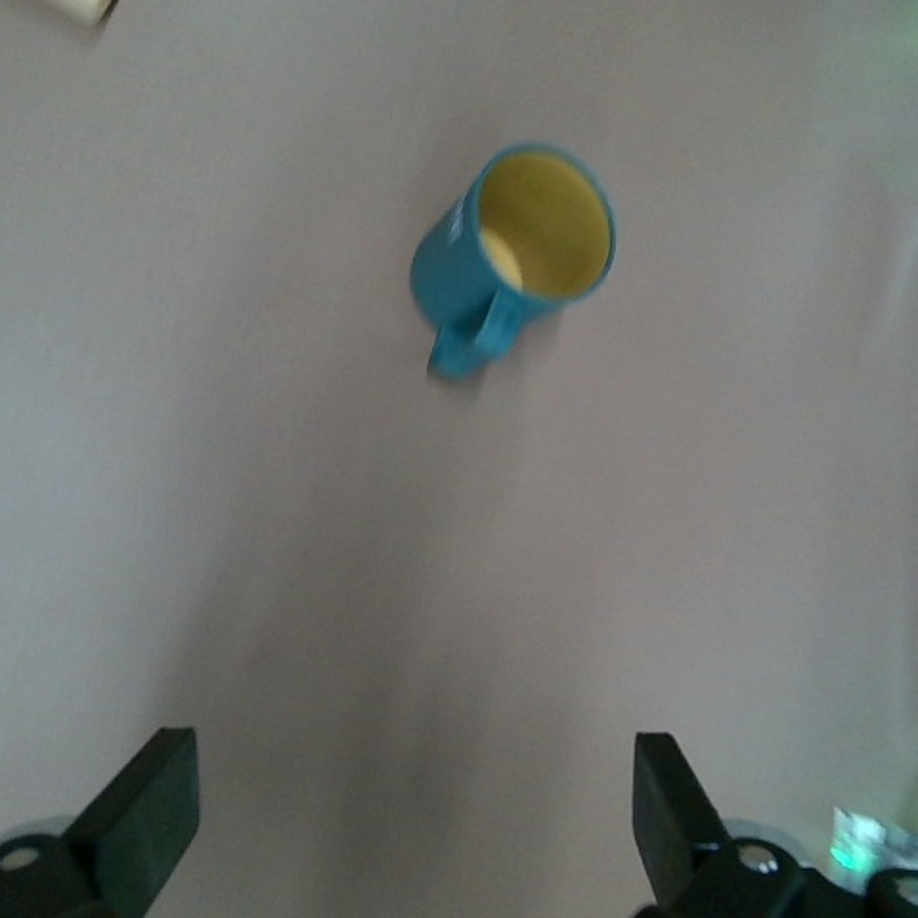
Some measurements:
What's the planar correction from the current tool axis to the cup?
You'd go 4.5 centimetres right and 16.9 centimetres up.
In the approach direction, what's the distance between the fingertips and the cup?
28.6 centimetres forward.
